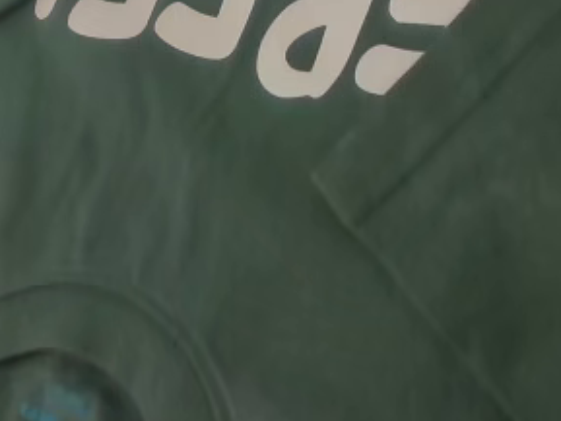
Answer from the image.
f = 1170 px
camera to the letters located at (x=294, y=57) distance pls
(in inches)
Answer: About 12.6 in
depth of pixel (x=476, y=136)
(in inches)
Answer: About 10.9 in
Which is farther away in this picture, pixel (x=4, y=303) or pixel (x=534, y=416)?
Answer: Pixel (x=4, y=303)
